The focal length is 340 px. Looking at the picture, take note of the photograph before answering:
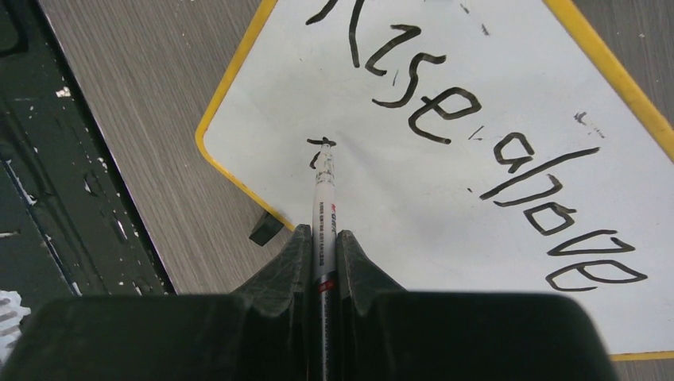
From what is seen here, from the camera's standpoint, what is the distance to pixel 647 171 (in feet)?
0.456

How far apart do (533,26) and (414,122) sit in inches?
2.38

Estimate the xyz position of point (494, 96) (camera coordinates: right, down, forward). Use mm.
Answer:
(68, -41, 143)

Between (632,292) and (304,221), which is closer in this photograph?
(632,292)

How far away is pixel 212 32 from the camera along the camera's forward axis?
261mm

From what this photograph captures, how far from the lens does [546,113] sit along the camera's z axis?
0.456 feet

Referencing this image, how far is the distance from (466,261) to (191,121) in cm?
22.3

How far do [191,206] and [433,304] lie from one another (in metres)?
0.268

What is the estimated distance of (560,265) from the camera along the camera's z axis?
18.9 centimetres

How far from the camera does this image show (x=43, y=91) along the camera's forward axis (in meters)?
0.243

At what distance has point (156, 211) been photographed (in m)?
0.268

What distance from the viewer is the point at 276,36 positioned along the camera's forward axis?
16.3cm

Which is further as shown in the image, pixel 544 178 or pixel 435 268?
pixel 435 268

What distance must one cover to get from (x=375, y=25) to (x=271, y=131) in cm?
9.0

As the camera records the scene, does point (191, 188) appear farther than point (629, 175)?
Yes

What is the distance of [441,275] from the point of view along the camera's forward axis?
0.771 feet

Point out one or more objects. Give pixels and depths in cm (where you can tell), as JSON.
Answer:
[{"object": "black foot clip", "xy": [264, 228], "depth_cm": 25.6}, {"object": "small fresh black stroke", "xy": [321, 142]}, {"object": "white marker", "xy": [324, 207], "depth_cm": 14.4}]

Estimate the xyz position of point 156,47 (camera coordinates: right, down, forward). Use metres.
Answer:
(-0.131, -0.110, 0.255)
